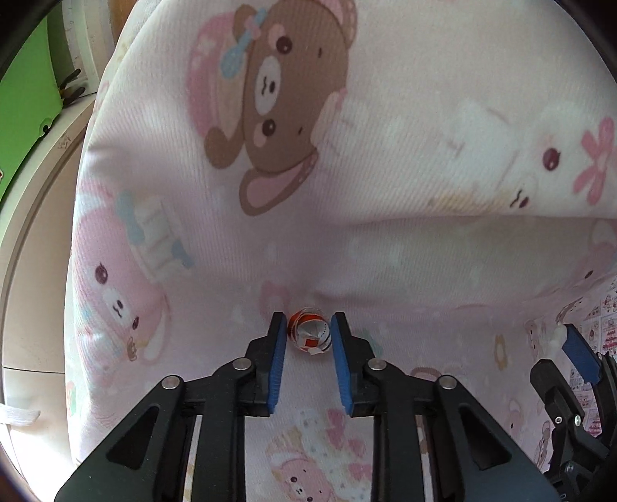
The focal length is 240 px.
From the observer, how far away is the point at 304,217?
102 millimetres

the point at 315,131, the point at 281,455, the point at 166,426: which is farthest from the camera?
the point at 281,455

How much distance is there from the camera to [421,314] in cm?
13.5

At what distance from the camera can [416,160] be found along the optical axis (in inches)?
2.58

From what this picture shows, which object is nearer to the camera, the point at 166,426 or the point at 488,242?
the point at 166,426

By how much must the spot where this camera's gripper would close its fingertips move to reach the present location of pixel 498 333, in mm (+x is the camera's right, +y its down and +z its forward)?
(174, 34, 24)

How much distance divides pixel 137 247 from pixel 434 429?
0.405 ft

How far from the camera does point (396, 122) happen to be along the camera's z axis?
0.203 feet

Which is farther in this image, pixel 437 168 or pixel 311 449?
pixel 311 449

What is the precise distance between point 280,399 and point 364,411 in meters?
0.070

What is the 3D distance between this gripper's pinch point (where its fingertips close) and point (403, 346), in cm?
6.9

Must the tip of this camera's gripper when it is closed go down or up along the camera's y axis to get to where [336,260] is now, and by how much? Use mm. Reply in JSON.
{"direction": "up", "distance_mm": 34}

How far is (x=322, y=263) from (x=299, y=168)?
5.0 cm

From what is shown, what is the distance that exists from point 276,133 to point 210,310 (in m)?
0.089

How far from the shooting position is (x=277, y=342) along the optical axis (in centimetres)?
9.6

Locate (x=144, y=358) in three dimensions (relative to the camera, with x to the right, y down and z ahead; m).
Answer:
(-0.081, 0.050, 0.090)

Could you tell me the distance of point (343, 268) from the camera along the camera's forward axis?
11.9cm

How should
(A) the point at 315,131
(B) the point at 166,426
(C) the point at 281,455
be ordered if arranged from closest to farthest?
(B) the point at 166,426 → (A) the point at 315,131 → (C) the point at 281,455

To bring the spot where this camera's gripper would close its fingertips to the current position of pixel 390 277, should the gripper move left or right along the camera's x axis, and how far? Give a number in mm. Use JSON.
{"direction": "right", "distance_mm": 42}

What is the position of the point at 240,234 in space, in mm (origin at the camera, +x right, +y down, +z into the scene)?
(-28, -10, 96)

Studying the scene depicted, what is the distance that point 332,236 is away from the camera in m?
0.110

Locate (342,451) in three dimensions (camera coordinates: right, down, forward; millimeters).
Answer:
(22, 119, 108)

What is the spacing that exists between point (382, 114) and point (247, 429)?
161 millimetres

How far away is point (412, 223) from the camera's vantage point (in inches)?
3.70

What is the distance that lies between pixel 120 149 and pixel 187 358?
0.105 m

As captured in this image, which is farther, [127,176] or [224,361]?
[224,361]

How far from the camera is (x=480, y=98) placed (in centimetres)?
4.0
